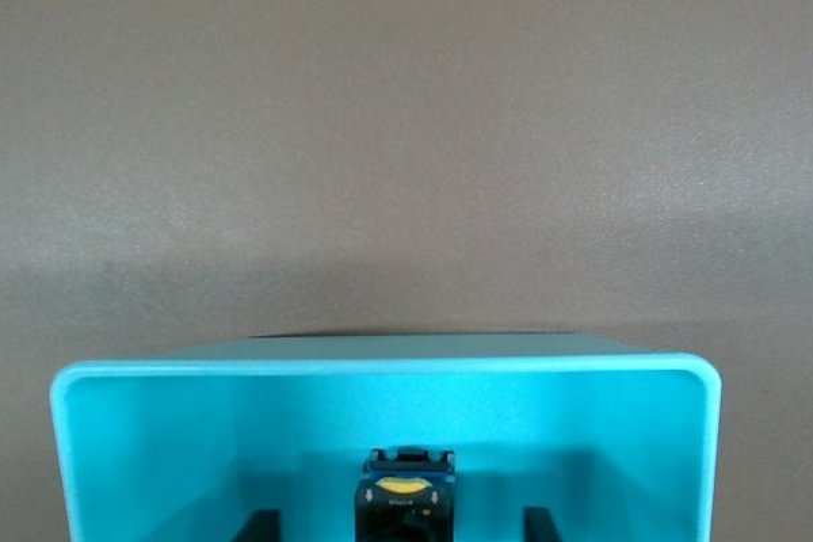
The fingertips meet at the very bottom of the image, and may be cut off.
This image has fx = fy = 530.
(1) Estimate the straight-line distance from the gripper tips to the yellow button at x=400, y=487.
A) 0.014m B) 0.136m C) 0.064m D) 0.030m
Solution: D
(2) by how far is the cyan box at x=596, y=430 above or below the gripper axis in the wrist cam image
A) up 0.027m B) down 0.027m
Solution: A
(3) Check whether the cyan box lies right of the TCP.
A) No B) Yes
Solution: B
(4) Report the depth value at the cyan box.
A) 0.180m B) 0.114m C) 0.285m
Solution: A
